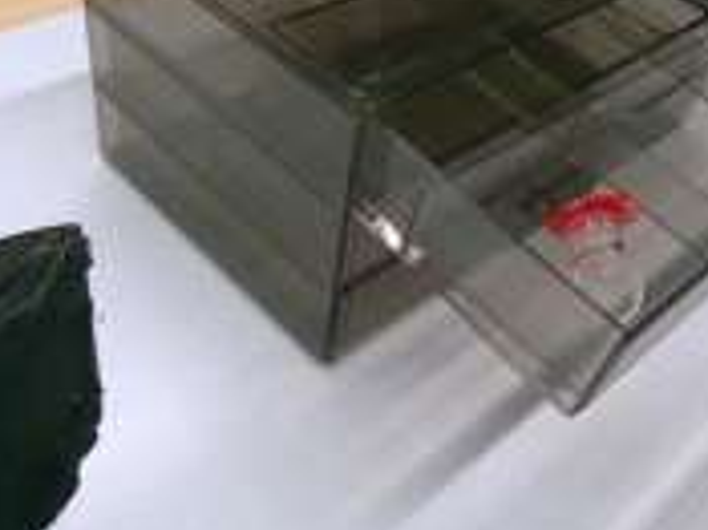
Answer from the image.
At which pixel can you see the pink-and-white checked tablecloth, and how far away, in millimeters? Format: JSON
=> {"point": null, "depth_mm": null}
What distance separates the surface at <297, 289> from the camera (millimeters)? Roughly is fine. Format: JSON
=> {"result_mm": 282}
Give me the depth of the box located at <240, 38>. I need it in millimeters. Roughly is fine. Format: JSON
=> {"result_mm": 243}
